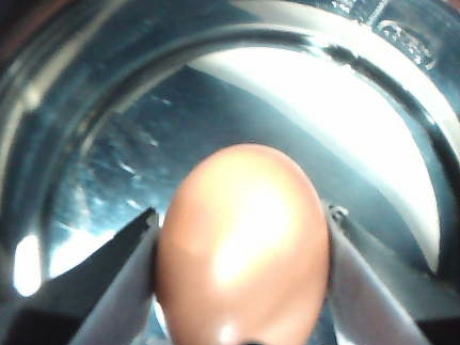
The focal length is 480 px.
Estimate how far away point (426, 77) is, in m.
0.150
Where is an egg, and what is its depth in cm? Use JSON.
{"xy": [242, 253], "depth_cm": 10.0}
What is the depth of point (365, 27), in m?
0.147
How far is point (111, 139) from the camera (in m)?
0.166
